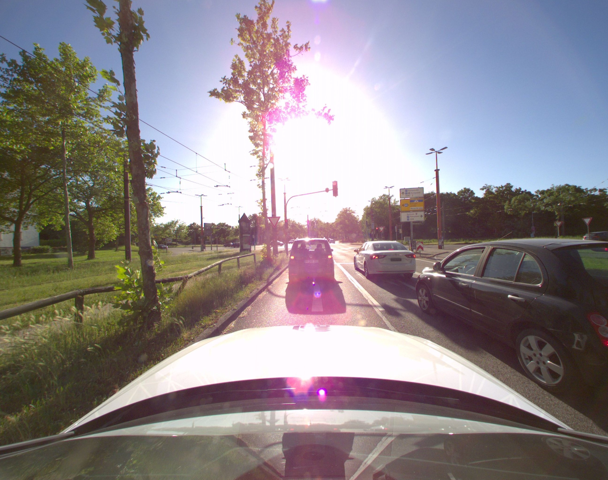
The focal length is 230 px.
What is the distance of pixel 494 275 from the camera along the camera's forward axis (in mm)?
3288

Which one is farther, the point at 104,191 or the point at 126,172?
the point at 104,191

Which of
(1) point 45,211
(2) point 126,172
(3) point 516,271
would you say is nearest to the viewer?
(3) point 516,271

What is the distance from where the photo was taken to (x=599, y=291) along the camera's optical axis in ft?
6.91

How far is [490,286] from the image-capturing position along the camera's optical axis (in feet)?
9.72

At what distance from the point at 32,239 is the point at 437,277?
61256 mm

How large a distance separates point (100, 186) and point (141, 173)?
27.2 m

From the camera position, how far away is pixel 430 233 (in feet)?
213

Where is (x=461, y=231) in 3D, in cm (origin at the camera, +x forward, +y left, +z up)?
(6309, -4252, 186)

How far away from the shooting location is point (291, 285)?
317 inches

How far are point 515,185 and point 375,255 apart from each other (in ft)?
248

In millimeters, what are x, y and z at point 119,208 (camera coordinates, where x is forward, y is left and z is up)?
(28300, 23463, 3763)

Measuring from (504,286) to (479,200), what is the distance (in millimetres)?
75579

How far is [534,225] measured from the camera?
183ft

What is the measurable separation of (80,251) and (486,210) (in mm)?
88004

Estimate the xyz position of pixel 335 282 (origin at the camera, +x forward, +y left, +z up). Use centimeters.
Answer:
(813, -97, -154)

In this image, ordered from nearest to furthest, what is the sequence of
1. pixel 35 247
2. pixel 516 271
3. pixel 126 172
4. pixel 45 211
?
pixel 516 271
pixel 126 172
pixel 45 211
pixel 35 247

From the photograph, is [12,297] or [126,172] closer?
[126,172]

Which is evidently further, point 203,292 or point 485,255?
point 203,292

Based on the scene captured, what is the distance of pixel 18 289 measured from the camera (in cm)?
788

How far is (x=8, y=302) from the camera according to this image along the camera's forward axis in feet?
19.2

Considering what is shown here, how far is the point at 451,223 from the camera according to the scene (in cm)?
6187

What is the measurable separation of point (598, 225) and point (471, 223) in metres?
22.7
